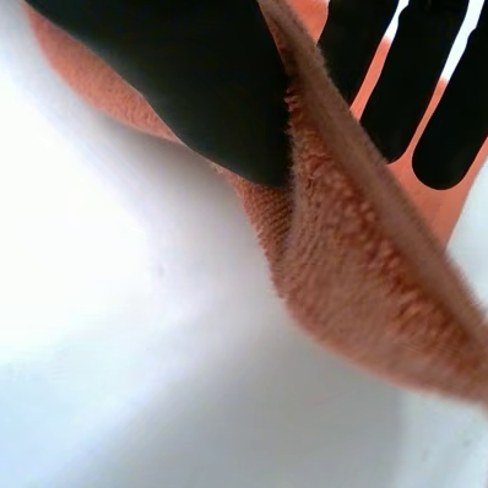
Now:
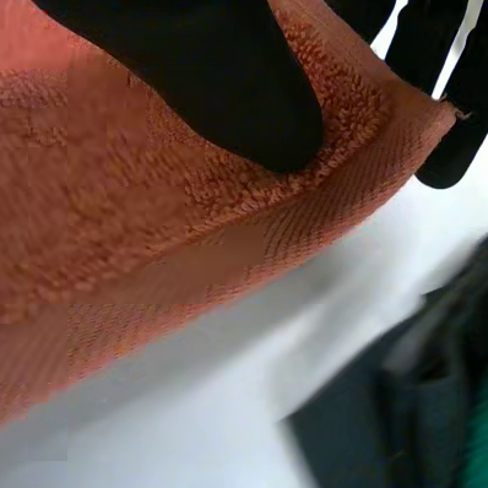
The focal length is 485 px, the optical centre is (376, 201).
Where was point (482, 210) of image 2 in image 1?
out of view
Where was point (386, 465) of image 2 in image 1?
out of view
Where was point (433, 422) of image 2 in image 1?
out of view
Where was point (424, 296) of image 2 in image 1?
out of view
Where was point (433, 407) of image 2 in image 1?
out of view
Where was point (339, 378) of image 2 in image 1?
out of view
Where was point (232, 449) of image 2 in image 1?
out of view
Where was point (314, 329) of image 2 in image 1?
out of view
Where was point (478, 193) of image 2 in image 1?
out of view
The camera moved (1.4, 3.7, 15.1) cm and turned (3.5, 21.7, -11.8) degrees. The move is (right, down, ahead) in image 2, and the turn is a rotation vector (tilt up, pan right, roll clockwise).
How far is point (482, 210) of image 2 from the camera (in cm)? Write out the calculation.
Match in image 1: out of view, so can't triangulate
Depth ≈ 38.3 cm
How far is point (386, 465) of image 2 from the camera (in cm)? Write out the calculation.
Match in image 1: out of view, so can't triangulate
Depth ≈ 16.8 cm
